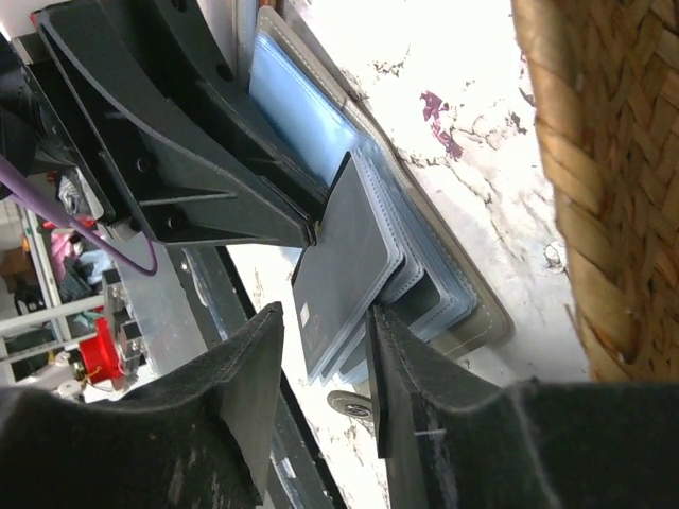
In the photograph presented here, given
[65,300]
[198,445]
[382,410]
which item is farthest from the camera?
[65,300]

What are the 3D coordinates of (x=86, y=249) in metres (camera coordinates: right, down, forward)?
(-1.218, -0.037, 1.958)

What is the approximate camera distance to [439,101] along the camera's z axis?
0.13 meters

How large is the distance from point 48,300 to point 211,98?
209.7 cm

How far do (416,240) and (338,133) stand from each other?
0.175ft

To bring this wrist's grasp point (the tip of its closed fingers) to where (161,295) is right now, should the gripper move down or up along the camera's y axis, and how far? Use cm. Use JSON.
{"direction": "down", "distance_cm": 2.9}

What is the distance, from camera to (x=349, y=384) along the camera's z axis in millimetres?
214

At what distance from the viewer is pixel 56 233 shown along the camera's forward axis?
6.433 feet

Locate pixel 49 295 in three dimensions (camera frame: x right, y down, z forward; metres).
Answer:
(-1.319, 0.170, 1.846)

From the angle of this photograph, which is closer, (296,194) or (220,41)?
(296,194)

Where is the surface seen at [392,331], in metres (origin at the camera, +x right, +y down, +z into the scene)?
(0.013, 0.020, 0.112)

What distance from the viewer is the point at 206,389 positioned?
7.4 centimetres

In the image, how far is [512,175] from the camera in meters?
0.12

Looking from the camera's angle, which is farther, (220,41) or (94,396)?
(94,396)

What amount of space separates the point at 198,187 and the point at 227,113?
0.04 meters

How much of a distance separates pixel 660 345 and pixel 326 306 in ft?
0.38

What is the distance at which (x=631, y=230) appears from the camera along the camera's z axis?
0.07 meters

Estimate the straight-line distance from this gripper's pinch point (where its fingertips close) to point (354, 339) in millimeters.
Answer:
19

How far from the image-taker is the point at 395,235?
134mm

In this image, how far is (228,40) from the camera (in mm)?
202

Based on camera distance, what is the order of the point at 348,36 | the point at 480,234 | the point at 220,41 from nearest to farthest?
the point at 480,234, the point at 348,36, the point at 220,41

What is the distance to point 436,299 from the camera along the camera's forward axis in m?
0.13

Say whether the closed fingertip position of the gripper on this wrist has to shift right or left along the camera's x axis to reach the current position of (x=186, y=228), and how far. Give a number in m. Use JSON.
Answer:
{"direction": "left", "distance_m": 0.069}

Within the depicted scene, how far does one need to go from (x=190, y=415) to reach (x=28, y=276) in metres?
2.51

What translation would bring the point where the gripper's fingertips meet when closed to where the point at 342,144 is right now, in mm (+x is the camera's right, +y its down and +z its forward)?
(6, -63, 12)

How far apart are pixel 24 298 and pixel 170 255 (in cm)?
208.3

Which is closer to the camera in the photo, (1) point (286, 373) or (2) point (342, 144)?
(2) point (342, 144)
